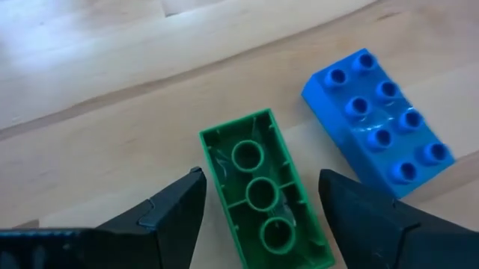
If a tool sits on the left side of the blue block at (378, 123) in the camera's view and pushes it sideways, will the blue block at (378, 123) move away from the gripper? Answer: yes
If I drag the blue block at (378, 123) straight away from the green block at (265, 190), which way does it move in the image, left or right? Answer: right
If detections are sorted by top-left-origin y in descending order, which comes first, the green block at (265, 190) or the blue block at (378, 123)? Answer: the green block
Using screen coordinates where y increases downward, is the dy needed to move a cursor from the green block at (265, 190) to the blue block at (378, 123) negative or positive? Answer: negative
